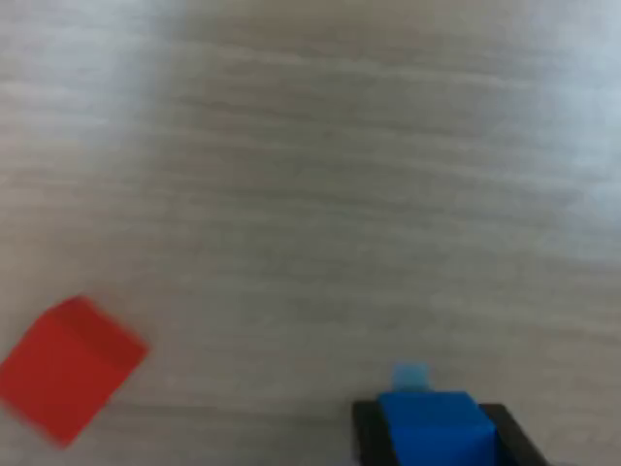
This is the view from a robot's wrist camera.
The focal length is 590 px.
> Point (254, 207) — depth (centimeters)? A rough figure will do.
17 cm.
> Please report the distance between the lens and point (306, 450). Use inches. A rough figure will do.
7 in.
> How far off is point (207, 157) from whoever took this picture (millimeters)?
167 mm.
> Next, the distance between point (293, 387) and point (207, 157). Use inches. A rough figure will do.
3 in.
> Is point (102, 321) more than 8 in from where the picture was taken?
No.
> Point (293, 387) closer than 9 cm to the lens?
No.
